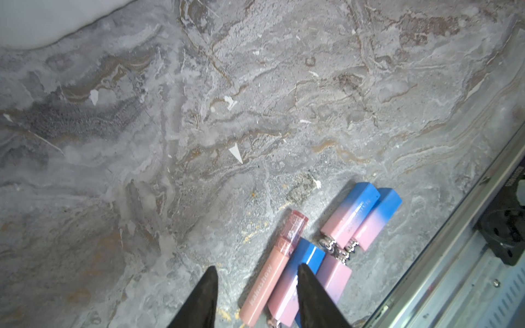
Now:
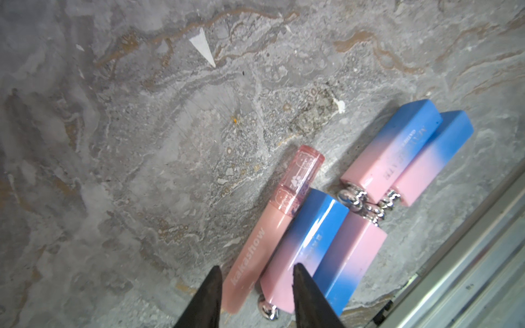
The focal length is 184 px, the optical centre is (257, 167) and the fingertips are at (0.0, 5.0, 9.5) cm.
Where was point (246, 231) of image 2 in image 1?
[259, 267]
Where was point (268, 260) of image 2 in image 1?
[273, 287]
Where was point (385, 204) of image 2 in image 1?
[350, 249]
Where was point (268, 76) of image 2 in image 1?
[273, 168]
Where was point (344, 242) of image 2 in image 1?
[323, 276]
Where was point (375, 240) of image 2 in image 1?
[344, 275]
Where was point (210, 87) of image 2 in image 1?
[239, 175]
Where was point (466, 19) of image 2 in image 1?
[393, 129]
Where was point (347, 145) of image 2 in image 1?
[323, 208]
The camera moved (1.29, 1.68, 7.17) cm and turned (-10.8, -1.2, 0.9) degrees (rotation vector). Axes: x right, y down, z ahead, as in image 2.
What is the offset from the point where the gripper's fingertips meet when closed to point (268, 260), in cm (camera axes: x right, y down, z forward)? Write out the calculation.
Same point in image 1: (273, 287)
Lens distortion: small, but non-square pixels can throw off triangulation
Depth by eye ≈ 10.9 cm
Right of the camera ≈ 0.6 cm
Down from the camera ≈ 5.1 cm
From the fingertips = (right, down, depth) - fingertips = (0.6, 5.1, 10.9) - (0.0, 5.0, 9.5) = (0.6, 0.1, 1.4) cm
Would closing now pinch that exact spot? maybe
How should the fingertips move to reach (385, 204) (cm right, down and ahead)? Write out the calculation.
Same point in image 1: (350, 249)
Lens distortion: small
Without the rotation = (350, 249) rotated by (10.8, 1.2, -0.9) degrees = (350, 209)
Parallax in x = 350 - 385 = -35 px
Pixels from centre = 350 - 257 = 93 px
Depth = (focal length * move right - pixels from centre * move ahead) / parallax = (184 * 1.29 - 93 * 7.17) / (-35) = (237.36 - 666.81) / (-35) = -429.45 / (-35) = 12.3 cm
Right of the camera ≈ 8.6 cm
Down from the camera ≈ 2.3 cm
From the fingertips = (right, down, depth) - fingertips = (8.6, 2.3, 12.3) - (0.0, 5.0, 9.5) = (8.6, -2.7, 2.8) cm
Would closing now pinch that exact spot? no
